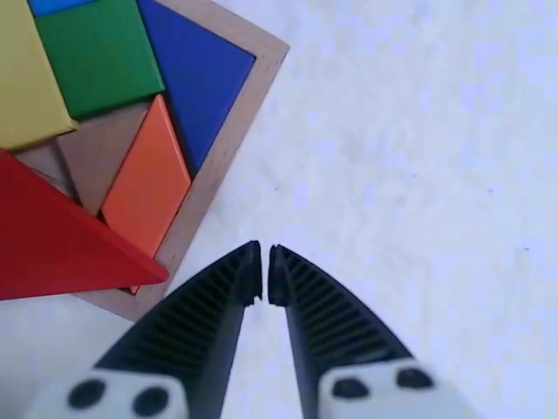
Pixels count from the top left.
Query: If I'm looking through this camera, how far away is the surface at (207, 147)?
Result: 15.0 cm, roughly.
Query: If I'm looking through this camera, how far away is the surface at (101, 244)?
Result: 14.1 cm, roughly.
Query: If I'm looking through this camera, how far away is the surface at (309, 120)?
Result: 15.8 cm, roughly.
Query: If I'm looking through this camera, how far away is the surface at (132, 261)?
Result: 14.3 cm, roughly.
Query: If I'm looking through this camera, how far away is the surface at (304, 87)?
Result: 15.7 cm, roughly.
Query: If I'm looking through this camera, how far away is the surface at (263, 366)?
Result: 16.4 cm, roughly.
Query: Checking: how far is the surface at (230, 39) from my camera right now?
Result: 15.1 cm.
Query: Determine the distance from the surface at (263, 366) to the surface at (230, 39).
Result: I'd say 13.1 cm.
